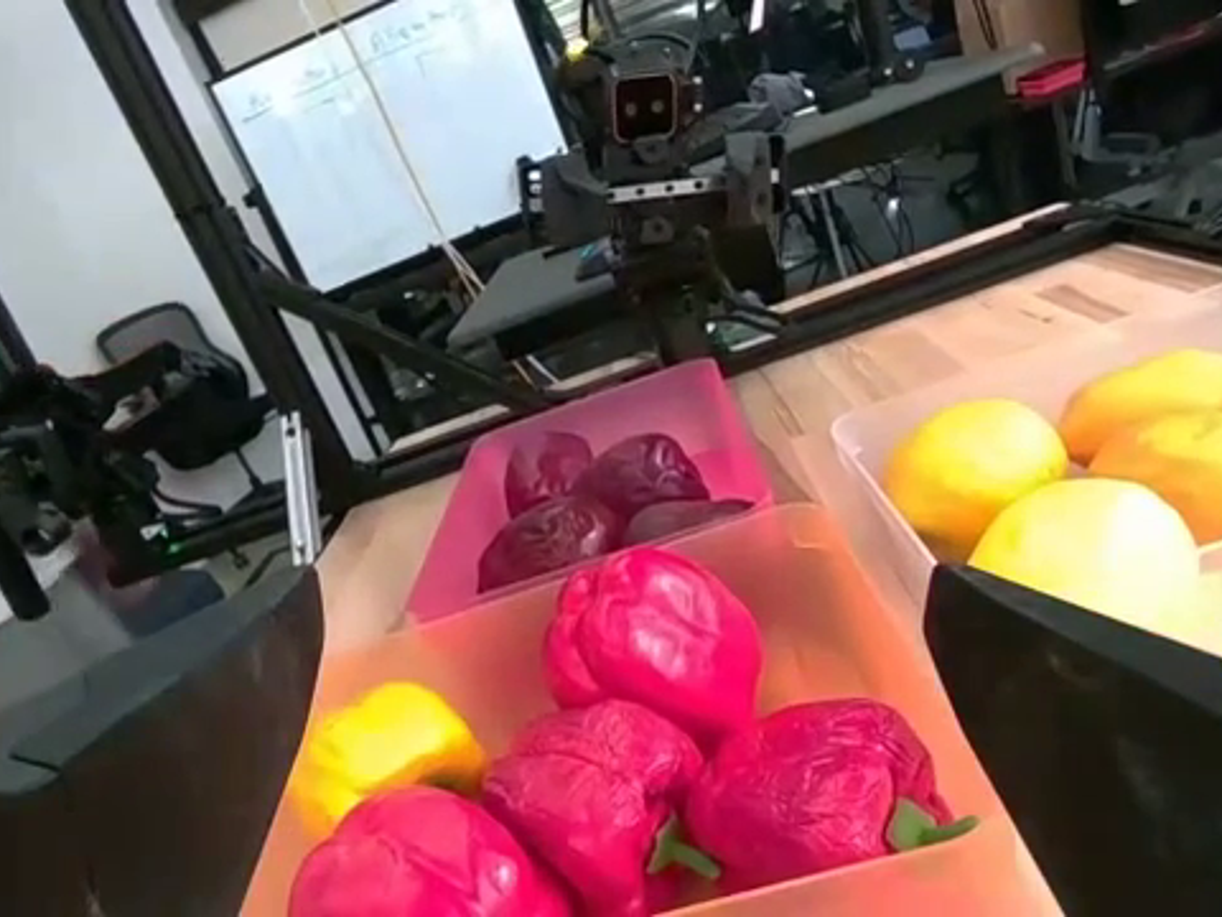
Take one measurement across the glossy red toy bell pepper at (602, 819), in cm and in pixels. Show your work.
True size ≈ 6.0 cm
Edge pixels: (553, 865), (689, 738)
Size in the image = √((689 - 553)² + (865 - 738)²) = 186 px
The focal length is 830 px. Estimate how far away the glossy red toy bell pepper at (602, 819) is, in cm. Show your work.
Depth = focal length · true size / size in the image = 830 · 6.0 / 186 = 26.8 cm
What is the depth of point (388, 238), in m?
3.34
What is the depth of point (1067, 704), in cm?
8.0
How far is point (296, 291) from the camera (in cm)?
73.9
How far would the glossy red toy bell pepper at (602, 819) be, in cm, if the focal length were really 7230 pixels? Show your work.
Depth = focal length · true size / size in the image = 7230 · 6.0 / 186 = 233.2 cm
